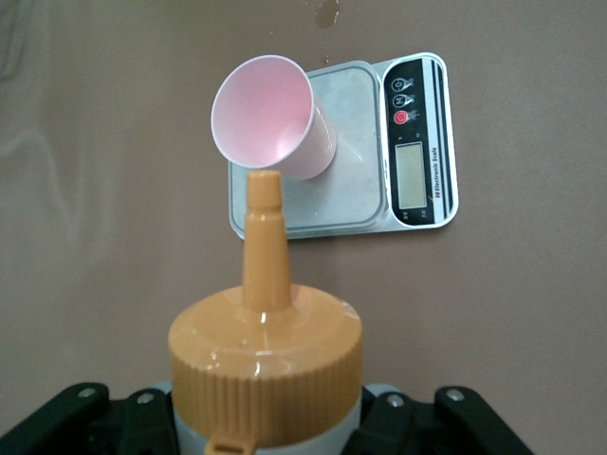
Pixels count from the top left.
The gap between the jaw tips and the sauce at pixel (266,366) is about 9.1 cm.
